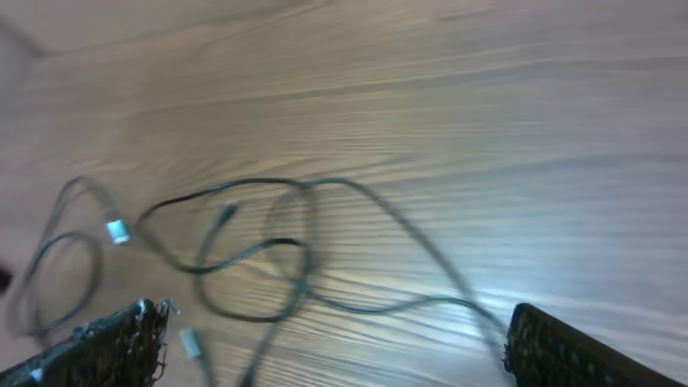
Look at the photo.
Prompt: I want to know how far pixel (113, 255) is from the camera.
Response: 17.3 inches

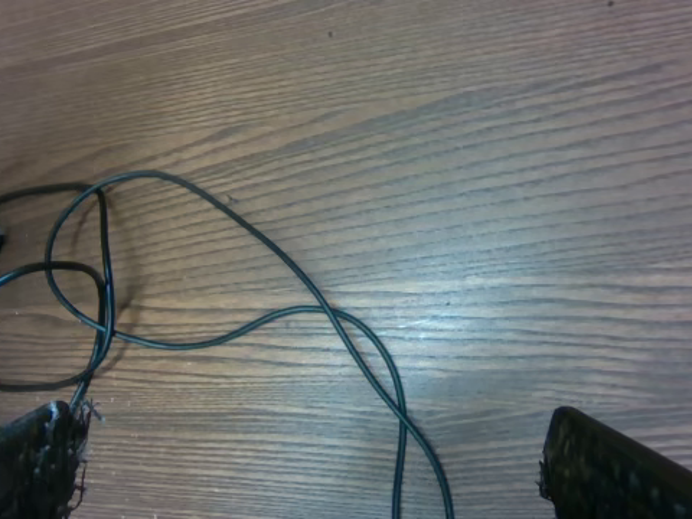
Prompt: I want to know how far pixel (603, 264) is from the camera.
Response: 10.3 inches

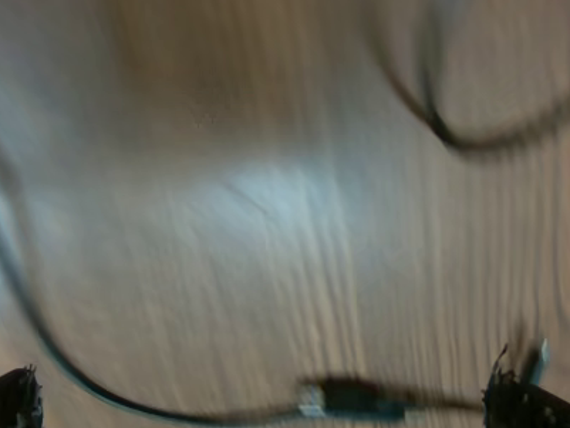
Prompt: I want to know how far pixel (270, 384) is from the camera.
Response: 9.4 inches

